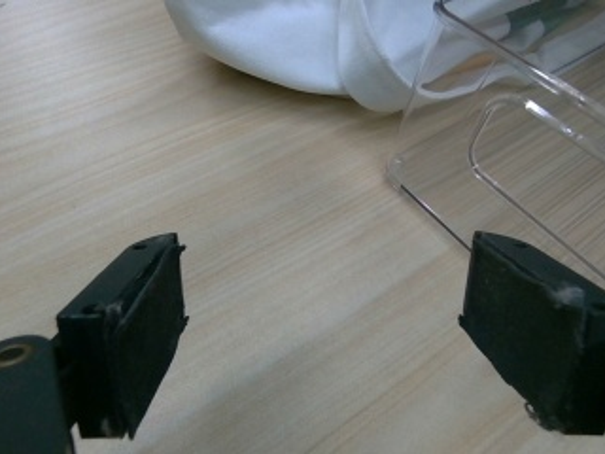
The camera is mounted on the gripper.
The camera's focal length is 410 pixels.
Operator: By what amount is point (424,42) deeper than point (318,362) (centimetres)? Just the number.
Robot: 4.7
Operator: How much greater is the camera distance to point (74,59) than to point (197,261) (centimetres)? Just the number.
Robot: 7.1
Operator: Next, the distance between point (600,38) and point (197,261). Answer in centimetres. Just the number.
Robot: 29.0
Operator: How far from point (424,42) is point (318,362) (centimetres)? Just the number.
Robot: 14.8
Operator: Find how much deeper point (600,38) is than point (435,398) in this image. Answer in centimetres. Just the number.
Robot: 12.9
